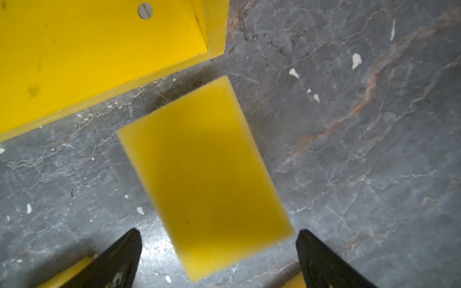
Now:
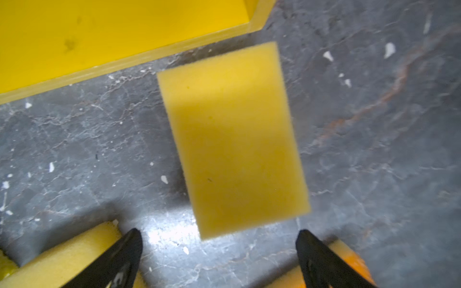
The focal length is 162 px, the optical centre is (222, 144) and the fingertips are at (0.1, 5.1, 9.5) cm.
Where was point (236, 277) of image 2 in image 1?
out of view
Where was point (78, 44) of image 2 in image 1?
[41, 90]
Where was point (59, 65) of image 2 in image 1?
[24, 112]
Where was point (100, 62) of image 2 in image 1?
[64, 105]
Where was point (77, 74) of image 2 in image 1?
[44, 118]
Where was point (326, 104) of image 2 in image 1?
[296, 121]
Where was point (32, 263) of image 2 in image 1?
out of view
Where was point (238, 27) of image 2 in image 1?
[198, 57]
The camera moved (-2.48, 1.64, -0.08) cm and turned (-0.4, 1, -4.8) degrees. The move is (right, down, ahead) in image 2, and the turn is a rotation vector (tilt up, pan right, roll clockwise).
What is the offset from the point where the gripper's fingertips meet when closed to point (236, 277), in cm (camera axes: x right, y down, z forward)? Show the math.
Match in image 1: out of view, so can't triangulate
Depth ≈ 13.4 cm
Right of the camera ≈ 1.2 cm
Down from the camera ≈ 10.3 cm
From the fingertips = (right, down, depth) - fingertips = (1.2, 10.3, 13.4) - (0.1, 5.1, 9.5) = (1.1, 5.2, 3.9) cm
Between the fingers? no
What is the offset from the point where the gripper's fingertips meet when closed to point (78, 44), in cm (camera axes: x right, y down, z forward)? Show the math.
Match in image 1: (41, 90)
Lens distortion: small
With the camera's turn undone = (41, 90) rotated by (0.4, -1, 4.8) degrees = (39, 72)
Disparity in x = 39 - 78 = -39 px
Pixels from centre = 39 - 222 = -183 px
Depth = (focal length × move right - pixels from centre × move ahead) / disparity = (162 × (-2.48) - (-183) × (-0.08)) / (-39) = (-401.76 - 14.64) / (-39) = -416.4 / (-39) = 10.7 cm
Right of the camera ≈ -9.5 cm
Down from the camera ≈ -6.2 cm
From the fingertips = (right, down, depth) - fingertips = (-9.5, -6.2, 10.7) - (0.1, 5.1, 9.5) = (-9.6, -11.3, 1.2) cm
Between the fingers? no
